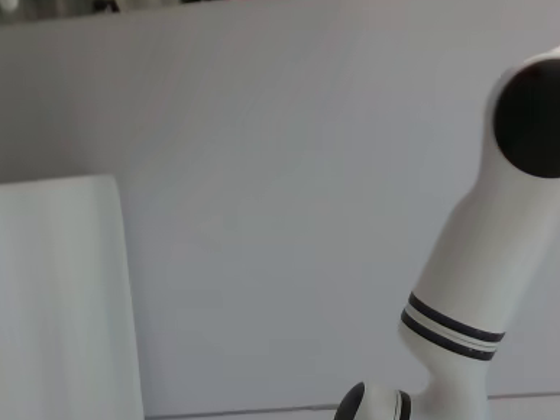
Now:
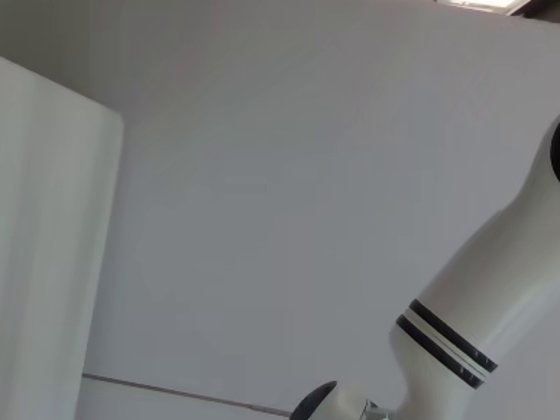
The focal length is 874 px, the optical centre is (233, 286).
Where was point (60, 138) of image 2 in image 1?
[49, 227]
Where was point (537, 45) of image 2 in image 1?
out of view
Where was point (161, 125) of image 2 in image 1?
[156, 170]
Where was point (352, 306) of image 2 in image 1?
[381, 292]
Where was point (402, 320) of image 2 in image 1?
[405, 316]
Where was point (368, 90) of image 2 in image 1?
[342, 85]
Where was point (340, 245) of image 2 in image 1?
[354, 238]
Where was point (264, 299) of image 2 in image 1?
[295, 306]
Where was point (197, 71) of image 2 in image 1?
[177, 111]
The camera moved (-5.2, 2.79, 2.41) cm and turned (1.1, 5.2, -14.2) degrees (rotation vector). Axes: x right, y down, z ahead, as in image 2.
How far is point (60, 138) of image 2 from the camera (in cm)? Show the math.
In image 1: (49, 227)
Lens distortion: small
Corrected for the turn = (49, 227) rotated by (-1.1, -5.2, 14.2) degrees = (-16, 188)
Disparity in x = -16 - 60 = -76 px
Pixels from centre = -16 - 233 = -249 px
Depth = (focal length * move right - pixels from centre * move ahead) / disparity = (874 * (-5.2) - (-249) * 2.41) / (-76) = (-4544.8 - (-600.09)) / (-76) = -3944.71 / (-76) = 51.9 cm
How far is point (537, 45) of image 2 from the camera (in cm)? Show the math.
In image 1: out of view, so can't triangulate
Depth by eye ≈ 76.0 cm
